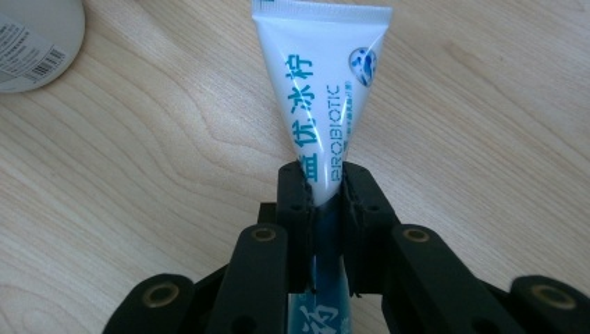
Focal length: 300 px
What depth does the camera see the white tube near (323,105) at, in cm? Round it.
about 9 centimetres
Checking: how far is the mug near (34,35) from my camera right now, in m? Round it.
about 0.13 metres
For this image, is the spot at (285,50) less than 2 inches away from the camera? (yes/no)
no
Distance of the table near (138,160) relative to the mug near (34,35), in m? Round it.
about 0.07 metres
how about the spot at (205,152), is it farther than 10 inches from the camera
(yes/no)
no
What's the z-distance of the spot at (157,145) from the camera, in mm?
about 150 millimetres
